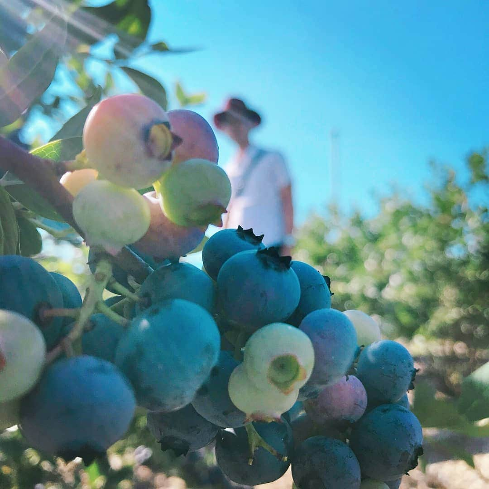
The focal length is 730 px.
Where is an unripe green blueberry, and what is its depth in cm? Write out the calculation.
Pixel: (129, 140)
Endpoints: (103, 100), (155, 179)
Apparent size = sqrt((155 - 103)^2 + (179 - 100)^2) = 95 px
Real size ≈ 1.5 cm
Depth = focal length * real size / apparent size = 730 * 1.5 / 95 = 11.5 cm
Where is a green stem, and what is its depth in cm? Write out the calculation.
Pixel: (86, 306)
Endpoints: (49, 363), (109, 262)
Apparent size = sqrt((109 - 49)^2 + (363 - 262)^2) = 117 px
Real size ≈ 1.8 cm
Depth = focal length * real size / apparent size = 730 * 1.8 / 117 = 11.2 cm
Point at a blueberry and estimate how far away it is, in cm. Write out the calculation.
Pixel: (77, 409)
Endpoints: (23, 435), (128, 383)
Apparent size = sqrt((128 - 23)^2 + (435 - 383)^2) = 117 px
Real size ≈ 1.6 cm
Depth = focal length * real size / apparent size = 730 * 1.6 / 117 = 10.0 cm
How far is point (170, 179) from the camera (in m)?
0.121
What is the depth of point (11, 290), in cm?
11.2
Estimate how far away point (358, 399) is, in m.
0.151
